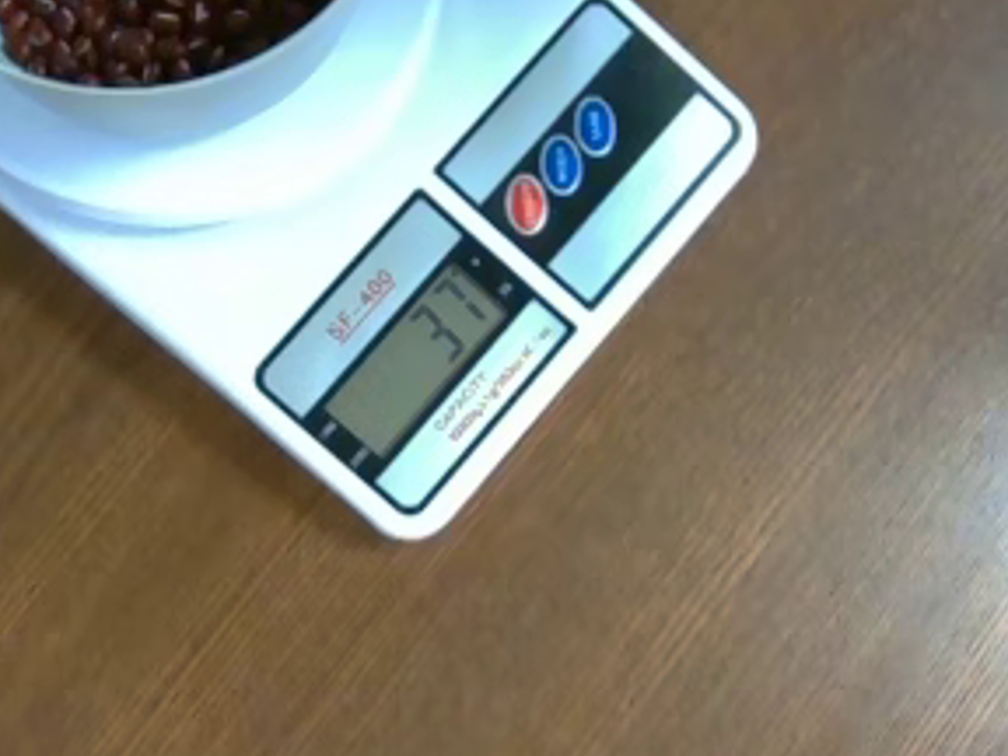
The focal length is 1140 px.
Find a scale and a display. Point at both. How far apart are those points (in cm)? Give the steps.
Scale: at (383, 253), depth ~ 29.6 cm
Display: at (453, 320), depth ~ 29.8 cm
Difference in the image plane ~ 2.5 cm
Depth difference = 29.8 - 29.6 = 0.2 cm
Straight-line distance = sqrt(difference in the image plane**2 + depth difference**2) = sqrt(2.5**2 + 0.2**2) = 2.5 cm
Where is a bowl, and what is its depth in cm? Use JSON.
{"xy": [222, 96], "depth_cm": 24.8}
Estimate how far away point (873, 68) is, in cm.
32.8
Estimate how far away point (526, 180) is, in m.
0.302
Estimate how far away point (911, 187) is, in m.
0.324
